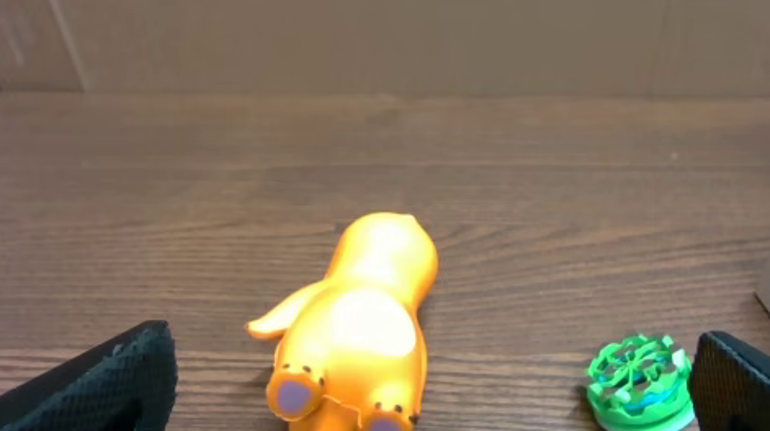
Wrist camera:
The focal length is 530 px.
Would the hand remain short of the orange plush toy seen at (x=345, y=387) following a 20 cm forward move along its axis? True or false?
False

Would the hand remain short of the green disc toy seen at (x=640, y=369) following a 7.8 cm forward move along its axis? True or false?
True

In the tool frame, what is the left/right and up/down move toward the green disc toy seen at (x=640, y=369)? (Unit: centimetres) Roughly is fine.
Right: 10 cm and down: 12 cm

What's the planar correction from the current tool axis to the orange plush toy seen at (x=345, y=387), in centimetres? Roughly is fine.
Left: 4 cm and down: 10 cm

